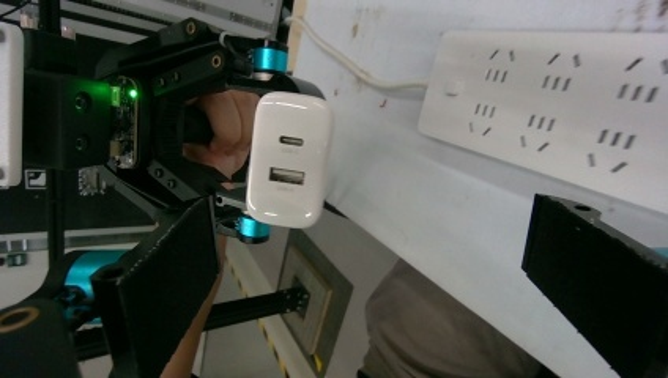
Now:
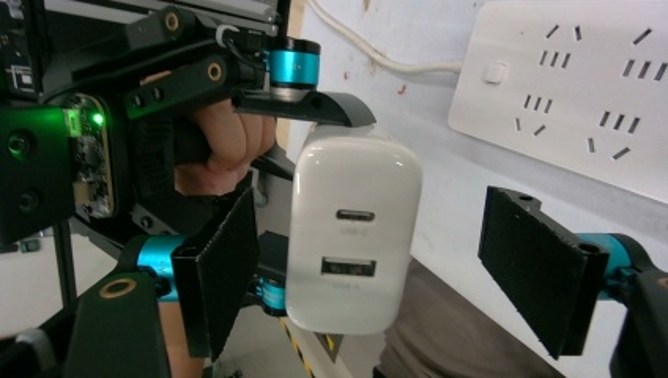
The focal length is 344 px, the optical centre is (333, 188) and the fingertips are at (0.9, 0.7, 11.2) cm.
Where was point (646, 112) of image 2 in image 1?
[558, 115]
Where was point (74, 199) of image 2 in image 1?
[109, 151]
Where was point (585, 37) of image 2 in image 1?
[516, 58]
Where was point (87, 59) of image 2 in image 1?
[130, 52]
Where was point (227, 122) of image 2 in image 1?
[227, 111]
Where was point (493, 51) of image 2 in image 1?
[452, 69]
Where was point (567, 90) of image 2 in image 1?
[505, 99]
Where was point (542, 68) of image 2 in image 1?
[487, 83]
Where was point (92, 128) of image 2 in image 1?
[127, 100]
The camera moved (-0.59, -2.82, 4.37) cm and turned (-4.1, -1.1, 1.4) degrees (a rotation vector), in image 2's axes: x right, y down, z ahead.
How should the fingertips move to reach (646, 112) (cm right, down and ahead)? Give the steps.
In image 1: (558, 115)
Lens distortion: small
Without the rotation = (558, 115) rotated by (4.1, 1.1, -1.4) degrees = (570, 82)
Shift in x = 570 - 646 = -76 px
Pixels from centre = 570 - 333 = 237 px
Depth = (focal length × move right - pixels from centre × move ahead) / shift = (344 × (-0.59) - 237 × 4.37) / (-76) = (-202.96 - 1035.69) / (-76) = -1238.65 / (-76) = 16.3 cm
Right of the camera ≈ 15.0 cm
Down from the camera ≈ -3.6 cm
Offset = (right, down, depth) - fingertips = (15.0, -3.6, 16.3) - (0.9, 0.7, 11.2) = (14.1, -4.3, 5.1) cm
Between the fingers? no
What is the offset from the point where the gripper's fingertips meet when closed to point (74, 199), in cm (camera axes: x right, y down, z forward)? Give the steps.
In image 1: (109, 151)
Lens distortion: small
Without the rotation = (109, 151) rotated by (4.1, 1.1, -1.4) degrees = (115, 132)
Shift in y = 132 - 199 = -67 px
Pixels from centre = 132 - 188 = -56 px
Depth = (focal length × move down - pixels from centre × move ahead) / shift = (344 × (-2.82) - (-56) × 4.37) / (-67) = (-970.08 - (-244.72)) / (-67) = -725.36 / (-67) = 10.8 cm
Right of the camera = (x - centre x) × depth / focal length = (74 - 333) × 10.8 / 344 = -8.1 cm
Down from the camera = (y - centre y) × depth / focal length = (199 - 188) × 10.8 / 344 = 0.3 cm
Offset = (right, down, depth) - fingertips = (-8.1, 0.3, 10.8) - (0.9, 0.7, 11.2) = (-9.0, -0.4, -0.4) cm
Between the fingers? no
